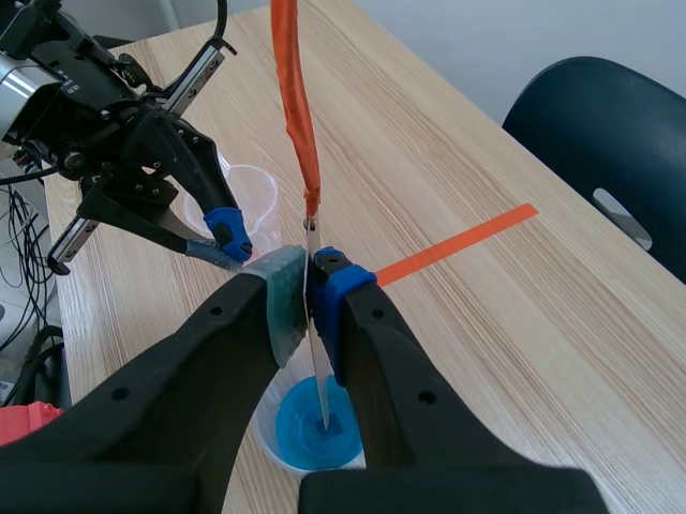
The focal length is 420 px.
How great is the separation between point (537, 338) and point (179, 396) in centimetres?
40.5

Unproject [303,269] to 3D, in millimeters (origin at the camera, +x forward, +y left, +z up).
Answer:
(120, 13, -4)

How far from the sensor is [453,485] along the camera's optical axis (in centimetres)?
4.6

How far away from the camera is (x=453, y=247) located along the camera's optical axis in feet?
1.558

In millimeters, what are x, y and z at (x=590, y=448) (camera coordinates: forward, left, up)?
(352, -204, -165)

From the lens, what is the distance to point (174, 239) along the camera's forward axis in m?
0.237

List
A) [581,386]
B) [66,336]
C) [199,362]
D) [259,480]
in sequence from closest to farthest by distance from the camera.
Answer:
[199,362] < [259,480] < [581,386] < [66,336]

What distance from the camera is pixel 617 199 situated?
0.552 meters

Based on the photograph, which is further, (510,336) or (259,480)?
(510,336)

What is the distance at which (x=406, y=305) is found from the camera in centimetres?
43.7

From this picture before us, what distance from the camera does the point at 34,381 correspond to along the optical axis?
0.639 metres

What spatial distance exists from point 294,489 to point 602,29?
94.2 centimetres

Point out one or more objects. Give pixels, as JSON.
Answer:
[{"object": "orange strip", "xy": [292, 96]}]

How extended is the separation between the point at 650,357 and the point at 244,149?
0.532 m

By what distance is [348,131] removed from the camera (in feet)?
1.961

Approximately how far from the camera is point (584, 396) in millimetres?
376

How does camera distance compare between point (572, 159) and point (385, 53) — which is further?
point (385, 53)

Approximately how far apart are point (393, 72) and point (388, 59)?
0.040 m
